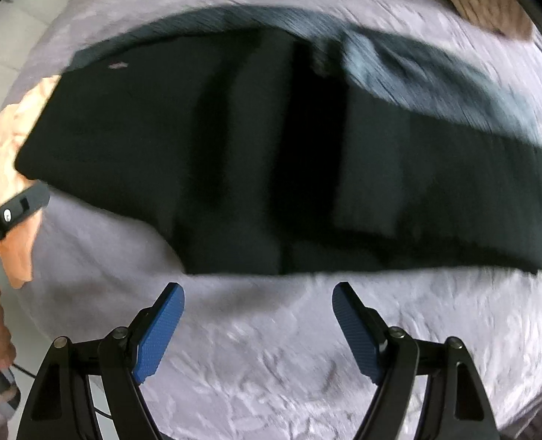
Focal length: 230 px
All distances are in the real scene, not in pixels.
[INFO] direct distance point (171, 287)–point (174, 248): 4.1 cm
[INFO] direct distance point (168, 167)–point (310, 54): 13.1 cm
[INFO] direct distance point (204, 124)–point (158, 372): 21.0 cm
